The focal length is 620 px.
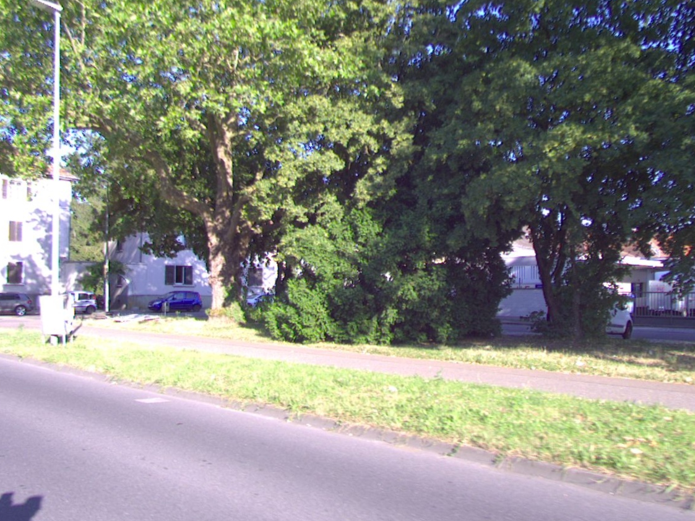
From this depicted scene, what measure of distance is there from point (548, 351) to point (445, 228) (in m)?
4.06

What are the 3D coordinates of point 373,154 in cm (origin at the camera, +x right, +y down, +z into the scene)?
(81, -314, 1886)

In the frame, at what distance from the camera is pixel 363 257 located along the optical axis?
623 inches

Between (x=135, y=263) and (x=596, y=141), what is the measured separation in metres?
43.1

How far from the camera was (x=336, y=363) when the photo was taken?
13.2 m

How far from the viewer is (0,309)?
39822 mm

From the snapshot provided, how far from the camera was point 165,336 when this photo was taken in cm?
2194

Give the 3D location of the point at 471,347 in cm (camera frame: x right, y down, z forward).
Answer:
(340, 231, 1668)

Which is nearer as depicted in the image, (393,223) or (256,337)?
(393,223)

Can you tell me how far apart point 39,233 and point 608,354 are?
4277 centimetres

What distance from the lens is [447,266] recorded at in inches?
660

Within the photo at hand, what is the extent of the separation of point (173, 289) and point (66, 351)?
36059 millimetres

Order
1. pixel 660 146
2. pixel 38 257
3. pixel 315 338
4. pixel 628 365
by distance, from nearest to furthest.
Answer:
pixel 628 365 → pixel 660 146 → pixel 315 338 → pixel 38 257

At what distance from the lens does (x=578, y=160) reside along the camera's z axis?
12664 mm

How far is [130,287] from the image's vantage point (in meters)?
47.9

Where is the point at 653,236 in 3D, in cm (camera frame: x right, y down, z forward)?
(874, -67, 1715)

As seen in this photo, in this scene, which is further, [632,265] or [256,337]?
[256,337]

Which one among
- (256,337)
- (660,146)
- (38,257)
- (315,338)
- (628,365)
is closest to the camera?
(628,365)

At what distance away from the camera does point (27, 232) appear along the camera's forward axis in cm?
4543

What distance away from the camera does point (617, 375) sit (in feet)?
35.7

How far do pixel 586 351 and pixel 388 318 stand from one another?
5019 millimetres

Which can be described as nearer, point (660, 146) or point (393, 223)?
point (660, 146)

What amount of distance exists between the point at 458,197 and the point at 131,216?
66.5 ft
